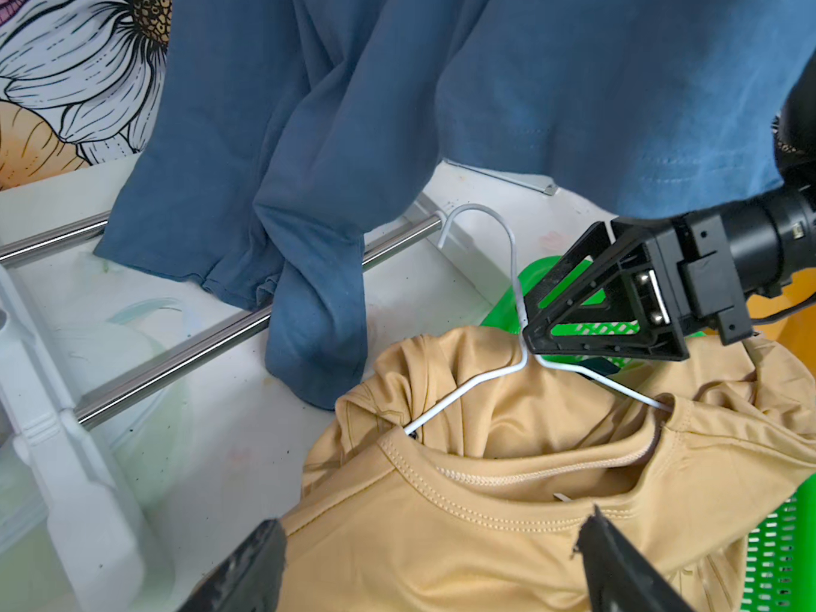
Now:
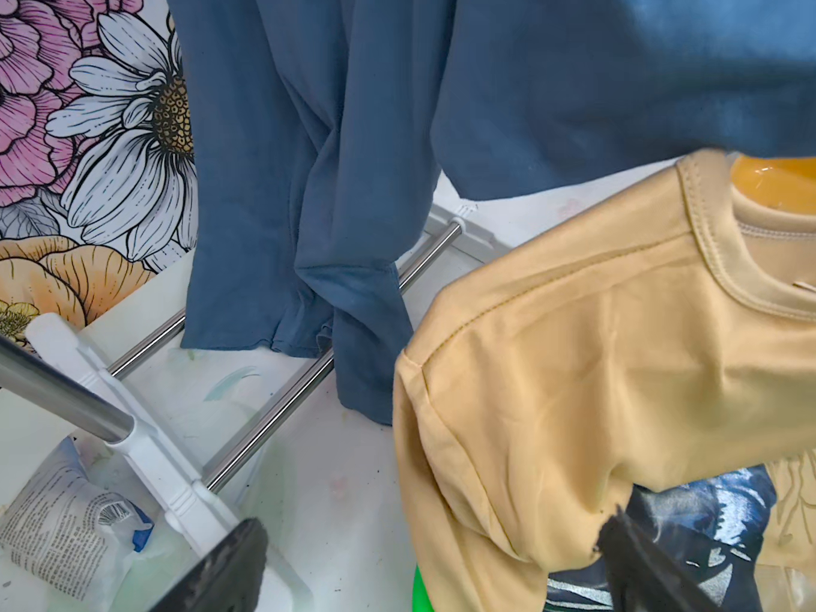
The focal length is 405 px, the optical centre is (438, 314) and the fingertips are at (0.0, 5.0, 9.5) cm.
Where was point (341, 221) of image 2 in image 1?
[325, 164]
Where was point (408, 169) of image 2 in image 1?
[414, 135]
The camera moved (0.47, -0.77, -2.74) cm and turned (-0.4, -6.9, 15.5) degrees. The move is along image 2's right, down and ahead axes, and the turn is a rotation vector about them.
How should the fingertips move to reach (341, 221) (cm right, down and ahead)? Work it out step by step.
In image 1: (325, 164)
Lens distortion: small, but non-square pixels can throw off triangulation
Depth by eye ≈ 31.2 cm
Right of the camera ≈ -7.5 cm
Down from the camera ≈ -6.7 cm
Offset = (right, down, depth) - fingertips = (-7.5, -6.7, 31.2) - (0.0, 5.0, 9.5) = (-7.5, -11.7, 21.7) cm
Between the fingers? no
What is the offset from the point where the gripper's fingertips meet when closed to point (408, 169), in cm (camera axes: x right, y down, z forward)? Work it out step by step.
In image 1: (414, 135)
Lens distortion: small
Corrected for the turn = (414, 135) rotated by (0.4, 6.9, -15.5) degrees = (415, 139)
Parallax in y = 139 - 169 = -30 px
Pixels from centre = 139 - 314 = -175 px
Depth = (focal length * move down - pixels from centre * move ahead) / parallax = (405 * (-0.77) - (-175) * (-2.74)) / (-30) = (-311.85 - 479.5) / (-30) = -791.35 / (-30) = 26.4 cm
Right of the camera ≈ -2.0 cm
Down from the camera ≈ -8.9 cm
Offset = (right, down, depth) - fingertips = (-2.0, -8.9, 26.4) - (0.0, 5.0, 9.5) = (-2.0, -13.9, 16.9) cm
Between the fingers? no
